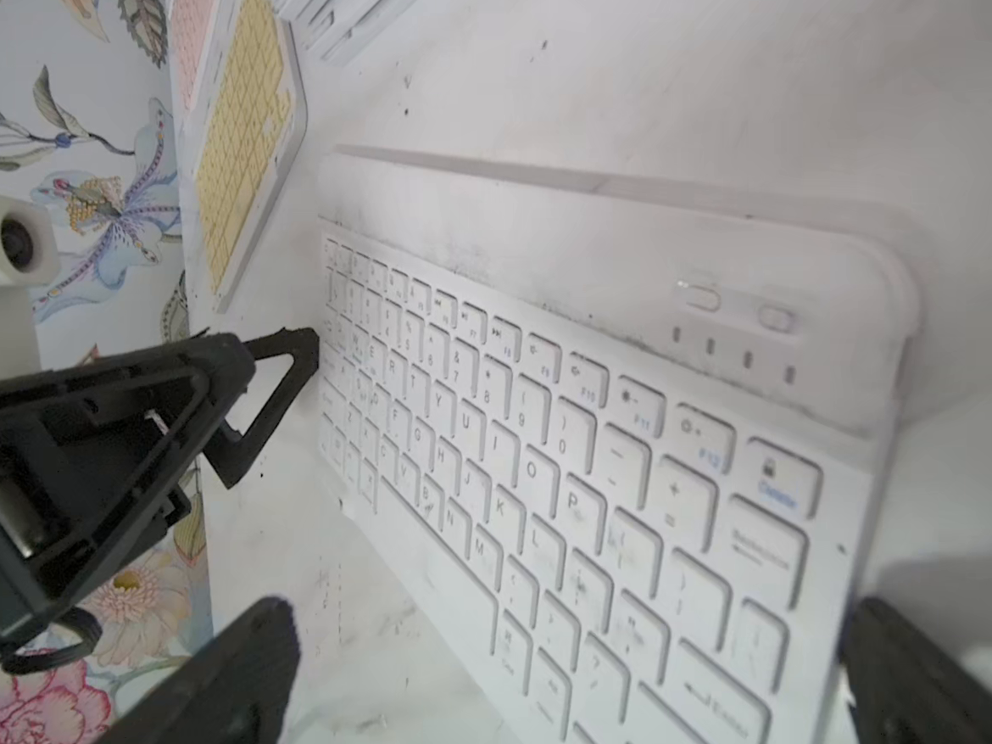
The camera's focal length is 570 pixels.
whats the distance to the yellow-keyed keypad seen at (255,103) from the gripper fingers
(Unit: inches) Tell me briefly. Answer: The yellow-keyed keypad seen at (255,103) sits 13.4 in from the gripper's fingertips.
